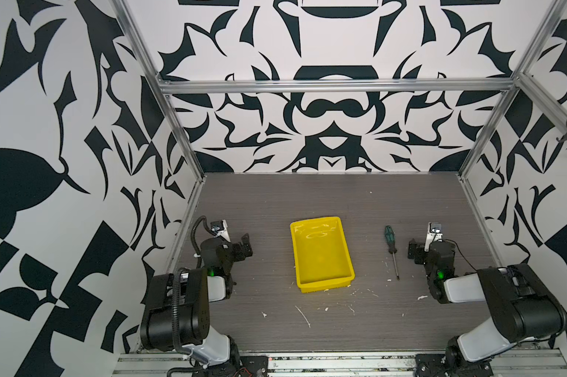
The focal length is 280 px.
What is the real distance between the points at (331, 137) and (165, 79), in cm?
62.9
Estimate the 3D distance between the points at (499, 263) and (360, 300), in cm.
54.6
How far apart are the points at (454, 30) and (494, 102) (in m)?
0.333
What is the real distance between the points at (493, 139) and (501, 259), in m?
0.461
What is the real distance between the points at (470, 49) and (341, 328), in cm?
95.3
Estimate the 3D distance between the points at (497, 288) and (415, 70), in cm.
74.1
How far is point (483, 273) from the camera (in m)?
0.524
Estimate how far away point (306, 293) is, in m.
0.880
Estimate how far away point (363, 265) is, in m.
0.964
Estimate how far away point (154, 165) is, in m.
0.963
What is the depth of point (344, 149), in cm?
117.7
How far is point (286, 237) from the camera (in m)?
0.957
